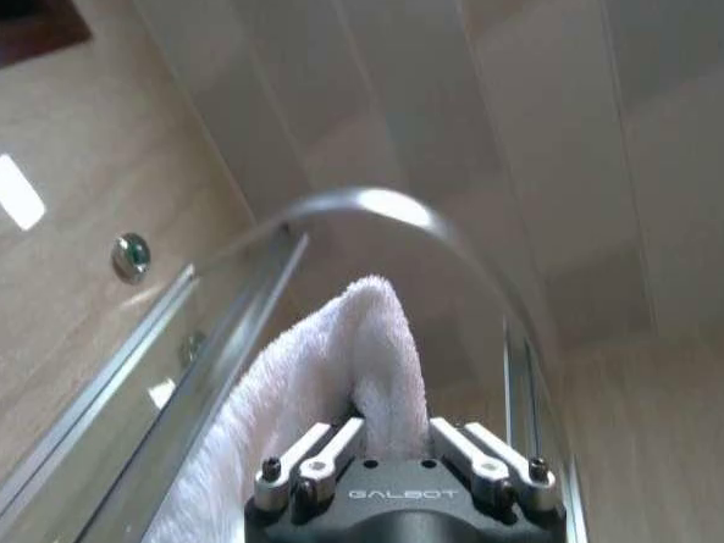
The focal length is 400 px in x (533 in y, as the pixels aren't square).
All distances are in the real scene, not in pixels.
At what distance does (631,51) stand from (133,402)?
133.3 cm

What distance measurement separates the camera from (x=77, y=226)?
960 mm

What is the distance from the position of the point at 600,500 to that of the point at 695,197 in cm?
65.7

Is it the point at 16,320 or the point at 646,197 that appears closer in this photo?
the point at 16,320

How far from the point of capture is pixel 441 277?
4.416ft

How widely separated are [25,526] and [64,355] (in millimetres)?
264

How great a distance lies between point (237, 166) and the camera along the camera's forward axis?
4.607 feet

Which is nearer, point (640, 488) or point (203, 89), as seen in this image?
point (640, 488)

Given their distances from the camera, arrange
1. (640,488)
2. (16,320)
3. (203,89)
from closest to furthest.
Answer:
(16,320) → (640,488) → (203,89)

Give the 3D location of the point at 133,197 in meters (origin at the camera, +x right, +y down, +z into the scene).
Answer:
(-0.626, -0.153, 1.103)

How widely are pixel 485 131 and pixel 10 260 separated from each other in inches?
45.20

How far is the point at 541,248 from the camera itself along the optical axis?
4.012 ft

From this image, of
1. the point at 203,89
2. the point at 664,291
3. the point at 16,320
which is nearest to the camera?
the point at 16,320

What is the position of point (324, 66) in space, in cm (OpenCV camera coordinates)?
(-10.9, -44.6, 116.6)

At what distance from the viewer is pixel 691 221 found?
41.86 inches

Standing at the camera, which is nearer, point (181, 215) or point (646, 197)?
point (646, 197)

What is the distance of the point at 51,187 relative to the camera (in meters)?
0.934

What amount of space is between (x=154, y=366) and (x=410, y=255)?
2.603ft

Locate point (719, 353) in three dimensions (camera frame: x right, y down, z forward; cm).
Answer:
(100.2, 17.2, 107.8)

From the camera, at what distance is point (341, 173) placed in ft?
4.275

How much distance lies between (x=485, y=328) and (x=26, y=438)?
4.129 ft

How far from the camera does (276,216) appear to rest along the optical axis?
1024 mm

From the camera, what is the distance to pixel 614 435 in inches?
43.36
